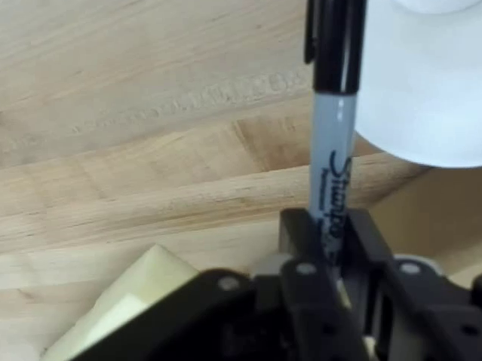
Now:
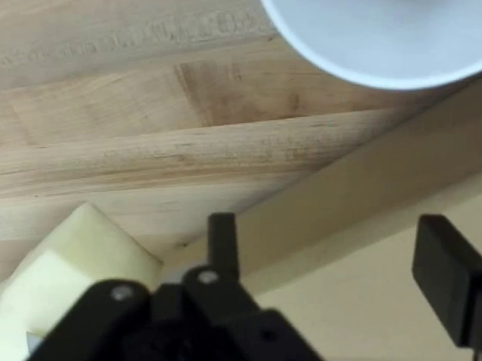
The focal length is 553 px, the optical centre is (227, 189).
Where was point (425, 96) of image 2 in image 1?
hidden
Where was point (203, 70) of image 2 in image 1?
[258, 124]
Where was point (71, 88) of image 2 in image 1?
[136, 148]
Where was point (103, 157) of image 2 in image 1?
[169, 204]
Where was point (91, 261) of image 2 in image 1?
hidden
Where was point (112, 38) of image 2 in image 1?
[172, 103]
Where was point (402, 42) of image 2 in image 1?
[454, 117]
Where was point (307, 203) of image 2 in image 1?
hidden
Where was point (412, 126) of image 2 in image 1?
hidden
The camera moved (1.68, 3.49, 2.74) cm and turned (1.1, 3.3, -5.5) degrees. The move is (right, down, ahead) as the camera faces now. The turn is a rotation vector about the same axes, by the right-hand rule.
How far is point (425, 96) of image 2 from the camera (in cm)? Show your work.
Same point in image 1: hidden, so can't triangulate
Estimated depth ~ 29.0 cm
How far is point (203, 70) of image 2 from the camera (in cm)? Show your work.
Same point in image 1: (258, 124)
Lens distortion: small
Without the rotation = (258, 124) rotated by (-1.1, -3.3, 5.5) degrees = (232, 137)
Disparity in y = 137 - 70 = 67 px
Pixels from centre = 137 - 189 = -52 px
Depth = (focal length * move down - pixels from centre * move ahead) / disparity = (553 * 3.49 - (-52) * 2.74) / 67 = (1929.97 - (-142.48)) / 67 = 2072.45 / 67 = 30.9 cm
